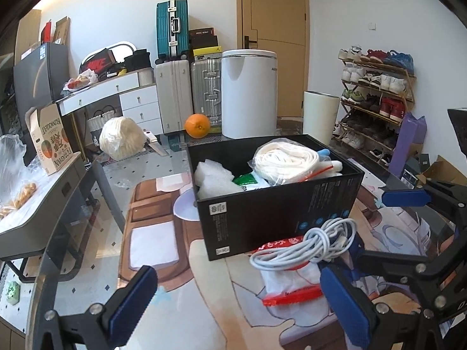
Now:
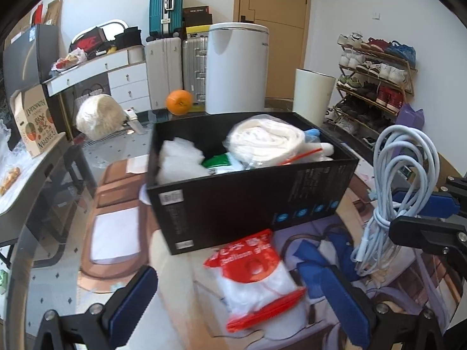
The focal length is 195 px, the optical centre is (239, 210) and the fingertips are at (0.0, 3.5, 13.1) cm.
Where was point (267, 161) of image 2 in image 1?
[289, 178]
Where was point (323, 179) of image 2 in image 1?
[335, 191]
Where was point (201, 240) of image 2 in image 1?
[236, 246]
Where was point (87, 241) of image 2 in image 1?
[124, 251]
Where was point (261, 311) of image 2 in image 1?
[291, 303]
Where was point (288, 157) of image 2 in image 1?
[306, 174]
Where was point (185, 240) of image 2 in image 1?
[224, 246]
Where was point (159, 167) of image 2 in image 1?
[198, 184]
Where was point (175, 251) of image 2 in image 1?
[215, 256]
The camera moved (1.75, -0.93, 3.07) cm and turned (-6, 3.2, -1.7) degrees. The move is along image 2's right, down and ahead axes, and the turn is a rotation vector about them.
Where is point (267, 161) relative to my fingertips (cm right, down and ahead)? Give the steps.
In image 1: (289, 178)
Lens distortion: too large to triangulate
Estimated depth ≈ 15.0 cm
Right of the camera = (x - centre x) × depth / focal length = (267 - 239) × 15.0 / 195 = 2.2 cm
Down from the camera = (y - centre y) × depth / focal length = (161 - 210) × 15.0 / 195 = -3.8 cm
From the fingertips = (right, down, depth) - fingertips = (2.2, -3.8, 15.0) - (0.0, 3.5, 13.1) = (2.2, -7.3, 1.9) cm
Would closing now pinch that exact spot? no
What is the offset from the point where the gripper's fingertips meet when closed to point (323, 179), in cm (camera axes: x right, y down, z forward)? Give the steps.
In image 1: (335, 191)
Lens distortion: small
Without the rotation = (335, 191) rotated by (6, -3.2, 1.7) degrees = (324, 174)
Disparity in y = 174 - 179 = -5 px, too small to triangulate
Estimated depth ≈ 15.2 cm
Right of the camera ≈ 7.0 cm
Down from the camera ≈ -2.6 cm
From the fingertips = (right, down, depth) - fingertips = (7.0, -2.6, 15.2) - (0.0, 3.5, 13.1) = (7.0, -6.1, 2.1) cm
Would closing now pinch that exact spot? no
